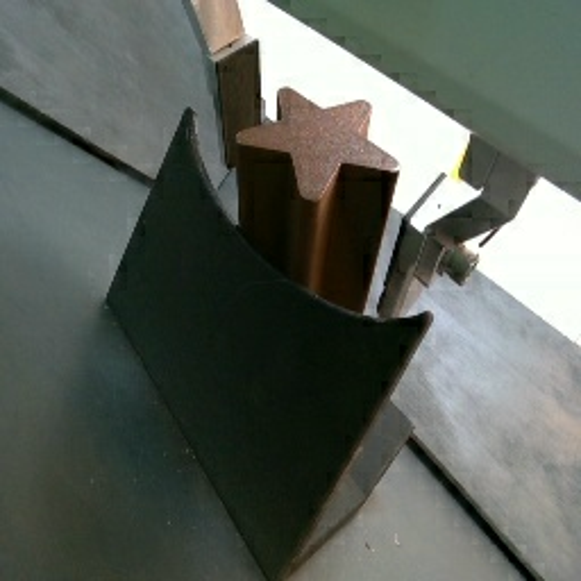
- camera-to-point at (137, 26) distance (centimetres): 39
- the point at (91, 160) z-depth (centimetres): 32
- the point at (228, 293) depth from viewpoint (centimetres): 13
- the point at (470, 427) z distance from camera (centimetres): 30
- closest between the point at (321, 191) and the point at (364, 271): point at (321, 191)
- the point at (443, 563) camera depth (centimetres): 18
